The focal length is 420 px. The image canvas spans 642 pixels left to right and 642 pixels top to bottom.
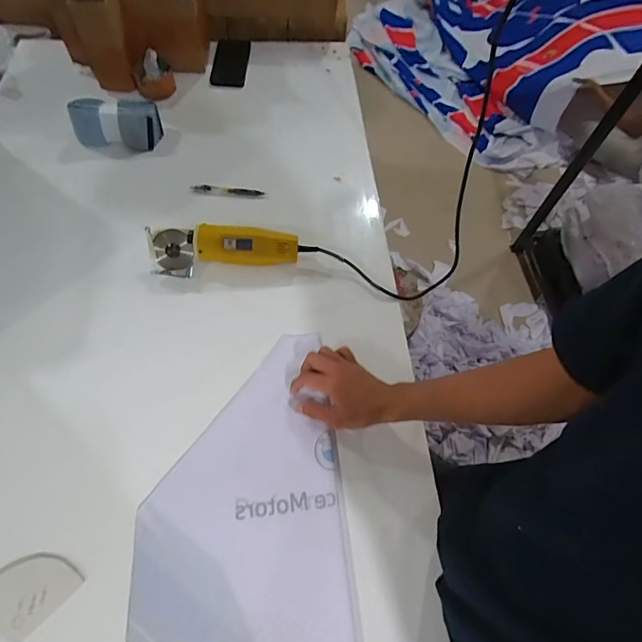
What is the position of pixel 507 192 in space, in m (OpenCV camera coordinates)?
(0.821, -0.568, 1.856)

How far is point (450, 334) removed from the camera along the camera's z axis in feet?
4.909

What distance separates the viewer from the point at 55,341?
0.629 metres

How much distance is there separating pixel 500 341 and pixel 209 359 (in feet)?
3.955

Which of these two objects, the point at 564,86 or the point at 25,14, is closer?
the point at 25,14

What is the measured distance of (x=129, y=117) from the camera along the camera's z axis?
32.03 inches

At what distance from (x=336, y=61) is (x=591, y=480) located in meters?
0.999

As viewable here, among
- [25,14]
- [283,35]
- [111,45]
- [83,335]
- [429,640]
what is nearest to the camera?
[429,640]

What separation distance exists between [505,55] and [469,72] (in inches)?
7.18

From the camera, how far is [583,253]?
1.488 meters

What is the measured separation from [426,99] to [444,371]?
4.838 feet

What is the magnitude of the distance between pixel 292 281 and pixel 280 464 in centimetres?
29.0

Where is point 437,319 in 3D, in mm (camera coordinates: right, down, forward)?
(423, -4, 1534)

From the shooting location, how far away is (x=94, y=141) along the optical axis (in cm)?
82.6

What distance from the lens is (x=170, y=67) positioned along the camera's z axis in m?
0.929

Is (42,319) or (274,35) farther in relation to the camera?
(274,35)

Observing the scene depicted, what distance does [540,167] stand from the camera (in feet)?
6.282

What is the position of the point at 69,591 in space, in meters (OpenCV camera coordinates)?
(-0.286, 0.307, 0.479)

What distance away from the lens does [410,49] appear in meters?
2.380

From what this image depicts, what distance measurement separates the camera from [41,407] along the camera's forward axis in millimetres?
591

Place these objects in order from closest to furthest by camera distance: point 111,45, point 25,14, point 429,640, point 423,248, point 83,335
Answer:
point 429,640
point 83,335
point 111,45
point 25,14
point 423,248

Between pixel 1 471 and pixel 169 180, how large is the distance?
53.9cm

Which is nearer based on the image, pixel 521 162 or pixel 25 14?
pixel 25 14
